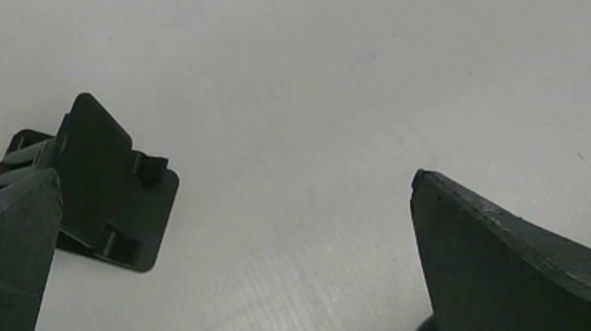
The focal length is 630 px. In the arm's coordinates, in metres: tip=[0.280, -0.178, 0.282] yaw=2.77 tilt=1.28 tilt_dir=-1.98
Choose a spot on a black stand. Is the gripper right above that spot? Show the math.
Black stand: at (103, 191)
Going straight down, the gripper lands at: (188, 303)
Error right in the picture ≈ -0.052 m
Error up in the picture ≈ 0.053 m
Picture right, in the arm's axes = (cos(yaw), sin(yaw)) = (cos(2.77), sin(2.77)) = (-0.932, 0.363)
Picture up, in the arm's axes = (-sin(yaw), cos(yaw)) = (-0.363, -0.932)
Move = error right · picture right + error up · picture up = -0.052 · (-0.932, 0.363) + 0.053 · (-0.363, -0.932) = (0.029, -0.068) m
Target = tip + move = (0.280, -0.178) + (0.029, -0.068) = (0.309, -0.246) m
Length of the move = √(0.029² + (-0.068)²) = 0.074 m
Lined up (within 0.02 m)? 0.074 ≥ 0.02, so no
